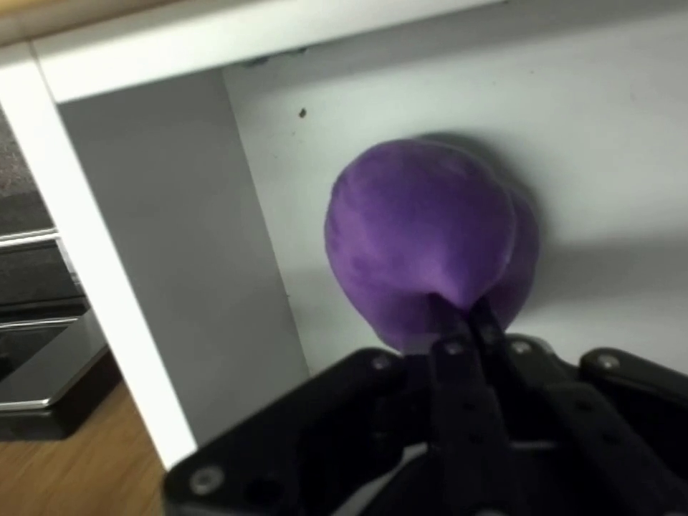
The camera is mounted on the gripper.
Operator: Point (132, 24) vs point (626, 497), which is nearer the lens?
(A) point (132, 24)
(B) point (626, 497)
Robot: B
Operator: How far off is point (72, 477) from whoever took this picture?
(A) 114 millimeters
(B) 498 millimeters
(C) 1040 millimeters
(D) 238 millimeters
Robot: D
Operator: When you look at this photo, can you tell me which of the two, point (681, 495) or point (254, 102), is positioned farther away from the camera that took it?
(A) point (681, 495)
(B) point (254, 102)
Robot: B
Operator: Point (226, 284) is how far from the camera?
(A) 610 millimeters
(B) 334 millimeters
(C) 183 millimeters
Robot: C
Operator: Let me check the distance from point (681, 495) to point (72, 477).
(A) 47 millimeters
(B) 81 millimeters
(C) 141 millimeters
(D) 245 millimeters
Robot: D
Operator: camera to point (615, 170) distance pls
(A) 189 millimeters
(B) 86 millimeters
(C) 413 millimeters
Robot: A
